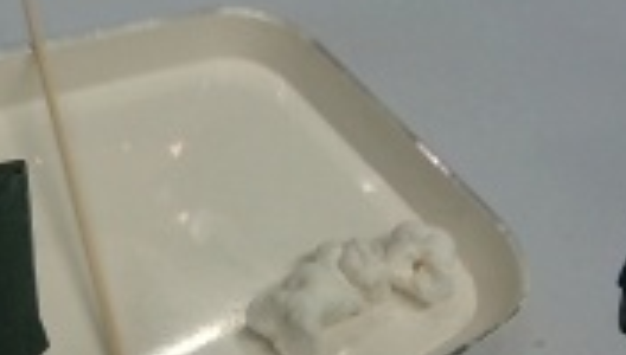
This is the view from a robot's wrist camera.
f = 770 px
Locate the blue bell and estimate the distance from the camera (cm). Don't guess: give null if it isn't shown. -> null
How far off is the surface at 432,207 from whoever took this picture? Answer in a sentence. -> The distance between the lens and the surface at 432,207 is 26.2 centimetres.
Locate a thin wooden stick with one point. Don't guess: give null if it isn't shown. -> 76,197
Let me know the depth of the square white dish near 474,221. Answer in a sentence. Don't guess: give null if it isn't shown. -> The photo places the square white dish near 474,221 at a depth of 25.3 centimetres.
